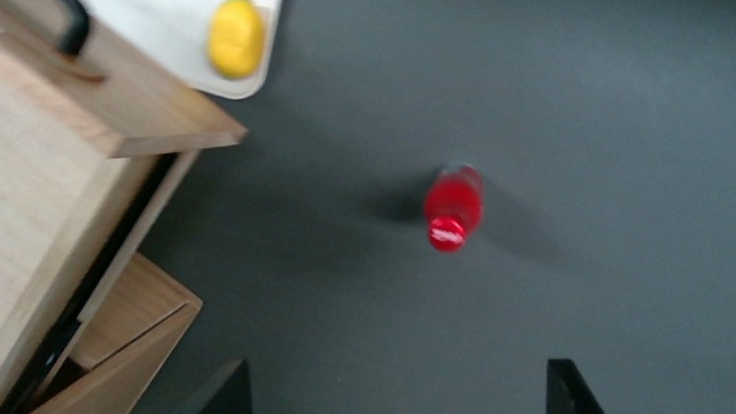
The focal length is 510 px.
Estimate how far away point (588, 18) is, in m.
0.51
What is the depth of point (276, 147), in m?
0.57
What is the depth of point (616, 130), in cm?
53.3
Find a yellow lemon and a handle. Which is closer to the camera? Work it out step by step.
Yellow lemon: pixel (237, 28), depth ~ 50.2 cm
Handle: pixel (71, 41), depth ~ 29.6 cm
Comparison: 29.6 < 50.2
Closer: handle
